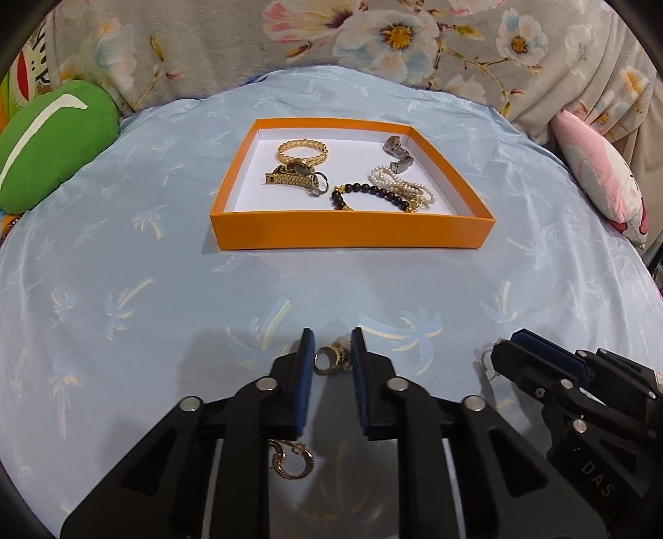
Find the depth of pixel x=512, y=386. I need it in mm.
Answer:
115 millimetres
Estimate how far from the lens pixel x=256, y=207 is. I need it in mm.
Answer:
199 millimetres
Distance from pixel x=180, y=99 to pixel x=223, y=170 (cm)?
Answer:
35.4 centimetres
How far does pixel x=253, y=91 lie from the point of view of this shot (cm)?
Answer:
37.4 centimetres
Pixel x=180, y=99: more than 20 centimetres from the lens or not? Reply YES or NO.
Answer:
YES
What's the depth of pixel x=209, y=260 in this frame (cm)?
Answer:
16.0 centimetres
